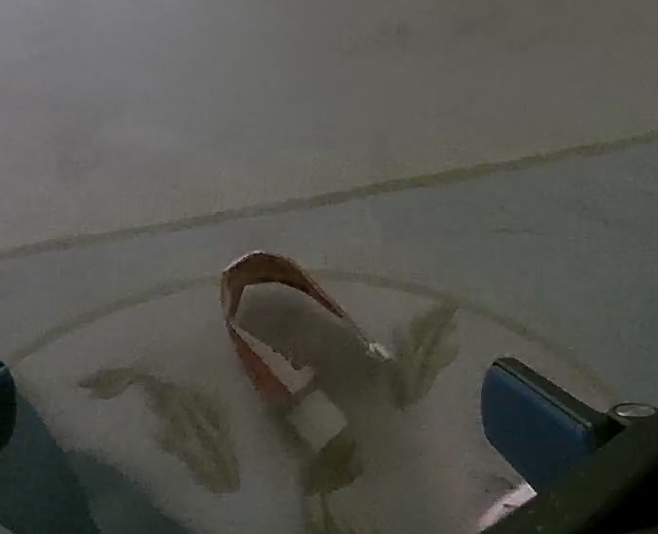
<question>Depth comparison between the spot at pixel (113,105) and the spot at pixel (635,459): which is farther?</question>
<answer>the spot at pixel (113,105)</answer>
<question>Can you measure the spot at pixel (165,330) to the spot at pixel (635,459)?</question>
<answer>5.4 inches</answer>
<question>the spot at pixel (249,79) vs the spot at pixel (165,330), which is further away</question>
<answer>the spot at pixel (249,79)</answer>
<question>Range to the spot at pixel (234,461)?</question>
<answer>6.9 inches</answer>
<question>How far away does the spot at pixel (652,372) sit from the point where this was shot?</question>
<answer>7.8 inches</answer>
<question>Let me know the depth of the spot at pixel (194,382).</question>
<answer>7.4 inches</answer>
